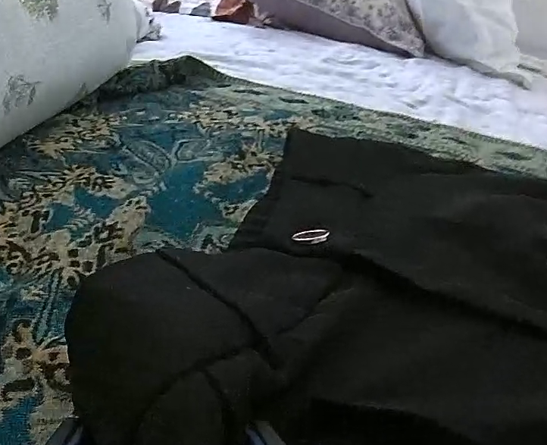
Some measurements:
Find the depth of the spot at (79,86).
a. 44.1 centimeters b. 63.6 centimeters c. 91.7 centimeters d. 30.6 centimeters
a
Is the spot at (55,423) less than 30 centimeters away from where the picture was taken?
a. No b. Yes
b
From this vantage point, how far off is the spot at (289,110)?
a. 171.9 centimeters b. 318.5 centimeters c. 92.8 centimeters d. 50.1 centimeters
d
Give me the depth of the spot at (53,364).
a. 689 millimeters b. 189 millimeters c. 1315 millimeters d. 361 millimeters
b
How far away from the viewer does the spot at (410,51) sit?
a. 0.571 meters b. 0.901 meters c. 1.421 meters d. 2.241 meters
b
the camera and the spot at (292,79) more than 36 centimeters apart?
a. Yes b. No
a
